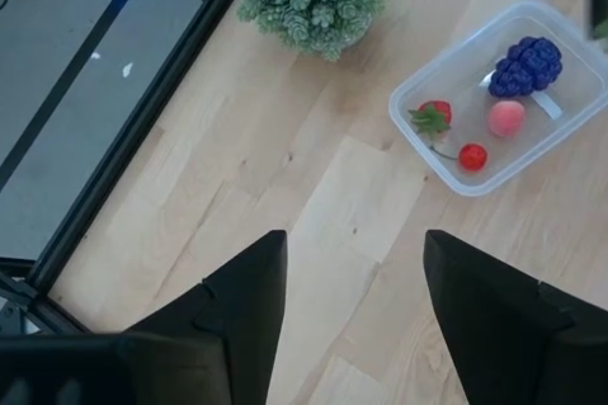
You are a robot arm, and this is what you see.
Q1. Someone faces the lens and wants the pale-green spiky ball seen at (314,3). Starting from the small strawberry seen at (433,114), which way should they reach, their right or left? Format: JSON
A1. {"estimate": "right"}

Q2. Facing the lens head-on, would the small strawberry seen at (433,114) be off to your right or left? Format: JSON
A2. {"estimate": "left"}

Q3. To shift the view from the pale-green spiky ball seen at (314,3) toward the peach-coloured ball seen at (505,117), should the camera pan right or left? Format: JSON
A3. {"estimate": "right"}

